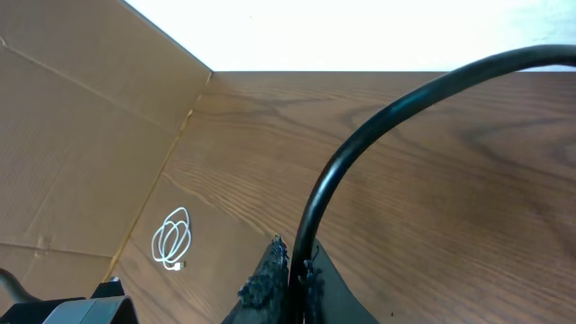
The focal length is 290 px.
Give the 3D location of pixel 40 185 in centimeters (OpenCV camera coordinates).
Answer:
(-55.1, 5.7, 64.9)

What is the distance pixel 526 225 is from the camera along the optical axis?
32.5 centimetres

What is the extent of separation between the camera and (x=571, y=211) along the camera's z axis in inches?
12.13

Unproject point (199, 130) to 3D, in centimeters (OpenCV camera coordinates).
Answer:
(-23.6, -8.2, 80.2)

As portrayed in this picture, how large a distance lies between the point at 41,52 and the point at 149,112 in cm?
25.0

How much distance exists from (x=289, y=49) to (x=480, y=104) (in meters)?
0.352

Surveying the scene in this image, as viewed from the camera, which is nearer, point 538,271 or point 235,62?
point 538,271

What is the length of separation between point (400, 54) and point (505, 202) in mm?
256

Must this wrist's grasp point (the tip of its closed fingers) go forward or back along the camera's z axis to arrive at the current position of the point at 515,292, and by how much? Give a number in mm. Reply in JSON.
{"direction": "forward", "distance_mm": 214}

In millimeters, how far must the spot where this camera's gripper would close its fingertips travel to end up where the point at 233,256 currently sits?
496

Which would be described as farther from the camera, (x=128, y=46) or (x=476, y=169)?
(x=128, y=46)

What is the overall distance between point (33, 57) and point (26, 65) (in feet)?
0.071

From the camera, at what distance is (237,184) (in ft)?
2.058

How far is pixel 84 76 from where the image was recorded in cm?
66.2

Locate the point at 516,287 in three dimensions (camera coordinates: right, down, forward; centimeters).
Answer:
(24.8, 13.6, 31.0)

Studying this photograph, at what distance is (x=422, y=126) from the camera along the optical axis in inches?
17.26

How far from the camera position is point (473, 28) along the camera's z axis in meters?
0.355

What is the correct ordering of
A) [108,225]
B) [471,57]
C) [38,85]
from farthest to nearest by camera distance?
[108,225], [38,85], [471,57]

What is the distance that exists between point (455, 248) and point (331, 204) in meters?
0.184

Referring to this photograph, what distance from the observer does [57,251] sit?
0.701 metres

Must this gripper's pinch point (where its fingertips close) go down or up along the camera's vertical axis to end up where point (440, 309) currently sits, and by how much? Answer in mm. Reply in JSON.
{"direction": "down", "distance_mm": 140}

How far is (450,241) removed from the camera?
361 mm

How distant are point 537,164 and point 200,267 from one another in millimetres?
580

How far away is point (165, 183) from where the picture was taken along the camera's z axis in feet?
2.636

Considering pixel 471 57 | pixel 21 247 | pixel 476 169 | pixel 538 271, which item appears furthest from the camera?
pixel 21 247

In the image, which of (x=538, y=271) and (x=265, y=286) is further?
(x=538, y=271)

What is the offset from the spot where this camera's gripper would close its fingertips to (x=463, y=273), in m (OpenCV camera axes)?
(0.211, 0.098, 0.246)
